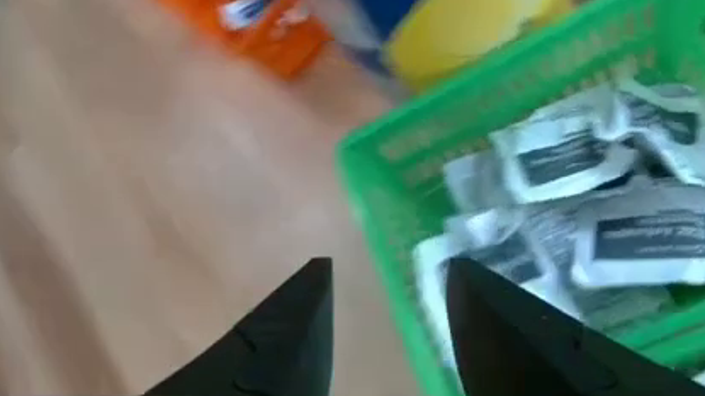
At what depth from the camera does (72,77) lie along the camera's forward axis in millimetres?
402

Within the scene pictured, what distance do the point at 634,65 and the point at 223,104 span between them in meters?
0.223

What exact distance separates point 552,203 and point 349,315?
0.110 meters

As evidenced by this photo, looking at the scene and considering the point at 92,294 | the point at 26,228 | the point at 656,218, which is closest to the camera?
the point at 656,218

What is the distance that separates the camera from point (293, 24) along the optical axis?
0.289 meters

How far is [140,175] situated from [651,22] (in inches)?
11.30

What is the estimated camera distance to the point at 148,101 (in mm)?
361

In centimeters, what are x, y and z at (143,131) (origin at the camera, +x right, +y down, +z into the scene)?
(-13.6, -4.3, 35.4)

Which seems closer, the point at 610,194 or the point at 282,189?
the point at 610,194

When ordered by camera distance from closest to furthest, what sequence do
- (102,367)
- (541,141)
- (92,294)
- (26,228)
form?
(541,141), (102,367), (92,294), (26,228)

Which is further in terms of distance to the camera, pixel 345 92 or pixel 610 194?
pixel 345 92

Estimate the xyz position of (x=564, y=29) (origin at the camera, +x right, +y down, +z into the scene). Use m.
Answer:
(0.079, -0.063, 0.204)

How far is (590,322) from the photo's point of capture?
7.19 inches

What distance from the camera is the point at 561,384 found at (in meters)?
0.062

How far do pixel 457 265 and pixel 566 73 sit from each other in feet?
0.504

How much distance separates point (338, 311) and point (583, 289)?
0.383ft

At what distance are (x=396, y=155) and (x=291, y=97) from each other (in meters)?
0.104

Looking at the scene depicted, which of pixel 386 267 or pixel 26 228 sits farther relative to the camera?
pixel 26 228

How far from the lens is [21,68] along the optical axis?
43.2 cm

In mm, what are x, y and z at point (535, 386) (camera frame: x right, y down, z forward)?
(23, 23, 68)

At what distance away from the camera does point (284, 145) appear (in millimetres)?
307

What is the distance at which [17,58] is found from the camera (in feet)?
1.439

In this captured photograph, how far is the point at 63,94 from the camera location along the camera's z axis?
0.399 meters
